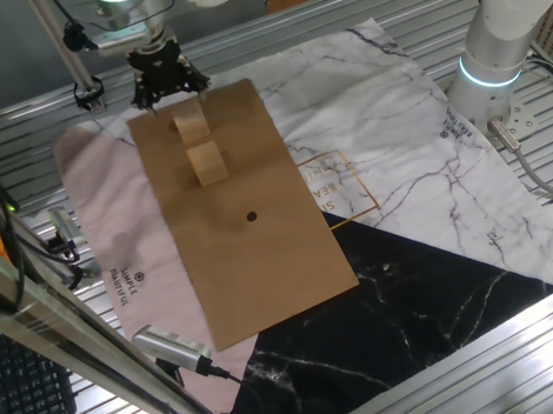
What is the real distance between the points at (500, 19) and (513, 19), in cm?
2.2
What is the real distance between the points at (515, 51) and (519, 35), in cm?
4.0
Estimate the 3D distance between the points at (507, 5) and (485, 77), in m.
0.177
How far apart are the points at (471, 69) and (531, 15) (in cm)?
17.7
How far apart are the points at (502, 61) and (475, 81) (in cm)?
7.6
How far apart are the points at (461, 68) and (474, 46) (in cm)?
7.9
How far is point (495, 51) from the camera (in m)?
1.003
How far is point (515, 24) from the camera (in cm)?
93.9
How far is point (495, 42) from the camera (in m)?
0.987
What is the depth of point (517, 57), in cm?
101.9
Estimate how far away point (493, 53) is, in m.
1.009
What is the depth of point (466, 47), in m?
1.060
